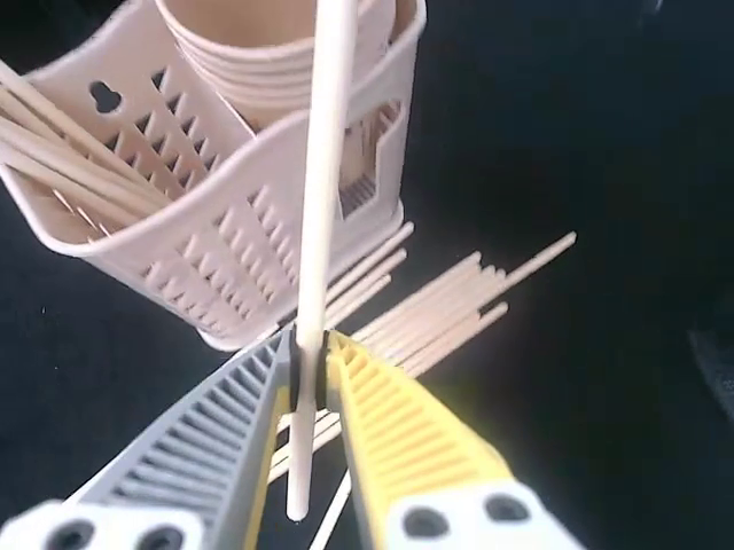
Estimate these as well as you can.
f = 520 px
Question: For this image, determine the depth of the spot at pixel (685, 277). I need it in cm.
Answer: 31.8cm

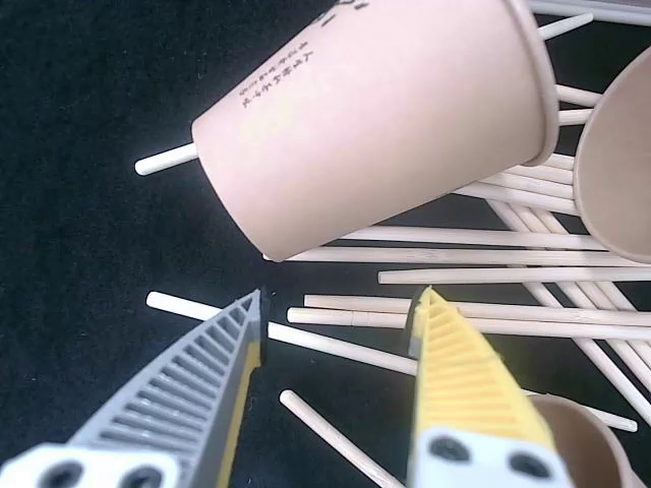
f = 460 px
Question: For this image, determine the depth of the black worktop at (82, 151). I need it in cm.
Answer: 18.1cm

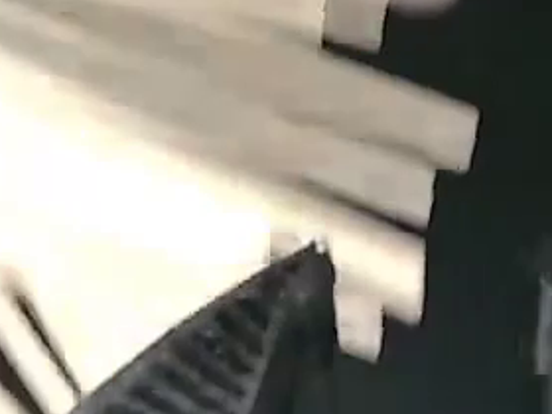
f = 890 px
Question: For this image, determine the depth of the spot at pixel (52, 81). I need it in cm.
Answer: 24.2cm

